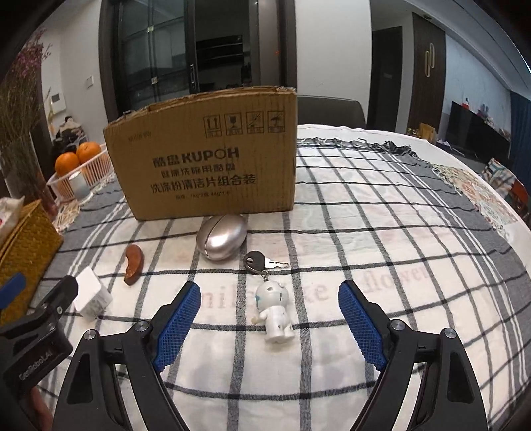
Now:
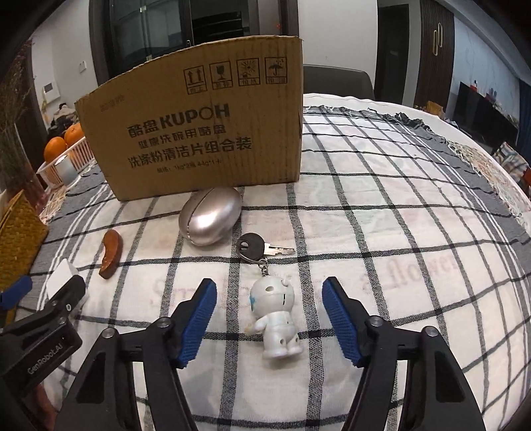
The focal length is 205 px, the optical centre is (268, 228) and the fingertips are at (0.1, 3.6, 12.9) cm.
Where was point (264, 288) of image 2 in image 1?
[266, 288]
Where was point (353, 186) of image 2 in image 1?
[339, 213]
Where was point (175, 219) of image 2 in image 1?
[190, 238]
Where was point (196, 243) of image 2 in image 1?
[212, 258]
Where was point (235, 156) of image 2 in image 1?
[241, 189]
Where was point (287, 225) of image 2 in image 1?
[283, 245]
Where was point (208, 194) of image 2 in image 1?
[221, 219]
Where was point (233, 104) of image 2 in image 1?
[242, 148]
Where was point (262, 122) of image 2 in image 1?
[264, 163]
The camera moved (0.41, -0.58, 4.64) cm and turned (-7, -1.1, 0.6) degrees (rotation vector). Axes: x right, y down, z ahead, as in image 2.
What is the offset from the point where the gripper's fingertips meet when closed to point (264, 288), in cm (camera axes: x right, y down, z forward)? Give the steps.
In image 1: (266, 288)
Lens distortion: small
Without the rotation = (266, 288) rotated by (7, 1.1, -0.6) degrees = (270, 262)
Disparity in y = 262 - 288 = -26 px
Pixels from centre = 262 - 228 = 34 px
Depth = (focal length * move down - pixels from centre * move ahead) / disparity = (205 * (-0.58) - 34 * 4.64) / (-26) = (-118.9 - 157.76) / (-26) = -276.66 / (-26) = 10.6 cm
Right of the camera = (x - centre x) * depth / focal length = (264 - 268) * 10.6 / 205 = -0.2 cm
Down from the camera = (y - centre y) * depth / focal length = (288 - 228) * 10.6 / 205 = 3.1 cm
Offset = (right, down, depth) - fingertips = (-0.2, 3.1, 10.6) - (0.1, 3.6, 12.9) = (-0.3, -0.5, -2.3) cm
Between the fingers? yes
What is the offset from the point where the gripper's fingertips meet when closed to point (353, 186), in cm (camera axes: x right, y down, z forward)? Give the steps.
In image 1: (339, 213)
Lens distortion: too large to triangulate
Depth by eye ~ 20.8 cm
Right of the camera ~ 9.4 cm
Down from the camera ~ -4.6 cm
Offset = (right, down, depth) - fingertips = (9.4, -4.6, 20.8) - (0.1, 3.6, 12.9) = (9.3, -8.2, 7.9) cm
Between the fingers? no
